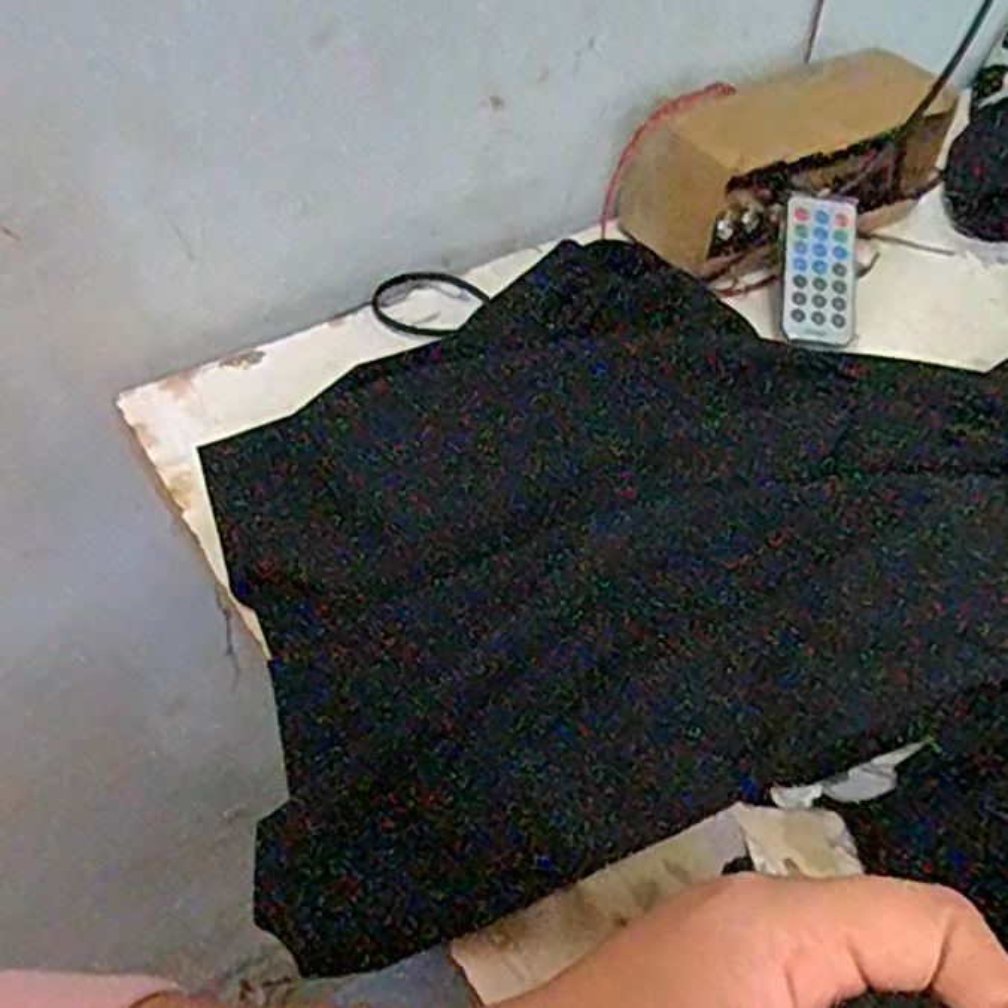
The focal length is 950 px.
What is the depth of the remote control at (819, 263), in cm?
51.8
